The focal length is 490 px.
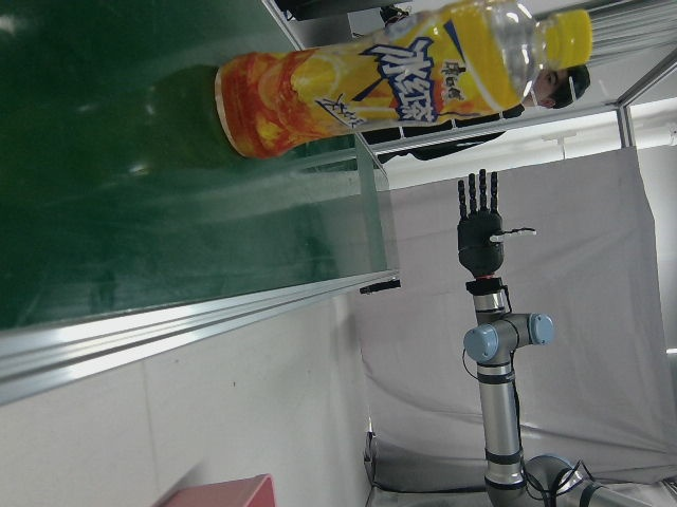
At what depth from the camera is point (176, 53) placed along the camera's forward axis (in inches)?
9.90

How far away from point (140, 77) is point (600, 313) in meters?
1.58

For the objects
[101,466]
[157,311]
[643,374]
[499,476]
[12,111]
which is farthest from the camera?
[643,374]

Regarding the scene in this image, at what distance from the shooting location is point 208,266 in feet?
0.84

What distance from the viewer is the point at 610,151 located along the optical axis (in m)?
1.52

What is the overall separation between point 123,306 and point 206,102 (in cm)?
14.4

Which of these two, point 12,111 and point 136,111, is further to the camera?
point 136,111

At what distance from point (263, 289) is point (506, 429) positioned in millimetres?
943

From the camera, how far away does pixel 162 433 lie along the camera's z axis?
0.54 metres

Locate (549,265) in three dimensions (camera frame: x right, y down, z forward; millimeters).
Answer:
(658, 39, 1533)

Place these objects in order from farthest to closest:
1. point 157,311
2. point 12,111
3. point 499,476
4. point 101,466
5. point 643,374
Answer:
point 643,374
point 499,476
point 101,466
point 157,311
point 12,111

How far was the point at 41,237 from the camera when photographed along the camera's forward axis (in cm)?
14.8

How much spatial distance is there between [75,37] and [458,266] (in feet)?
4.97

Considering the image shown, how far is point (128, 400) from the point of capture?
19.28 inches

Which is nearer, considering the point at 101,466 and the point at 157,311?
the point at 157,311

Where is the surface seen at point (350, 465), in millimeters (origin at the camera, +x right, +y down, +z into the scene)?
(28, 578, 1329)

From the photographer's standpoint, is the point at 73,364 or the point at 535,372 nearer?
the point at 73,364

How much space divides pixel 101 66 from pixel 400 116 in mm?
168

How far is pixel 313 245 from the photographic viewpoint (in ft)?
1.61

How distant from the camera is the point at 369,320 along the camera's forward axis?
164.7 centimetres

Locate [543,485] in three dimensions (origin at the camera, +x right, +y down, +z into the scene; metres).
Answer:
(0.461, 0.528, 1.106)

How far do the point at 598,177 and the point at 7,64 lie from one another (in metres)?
1.65

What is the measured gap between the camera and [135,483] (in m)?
0.48
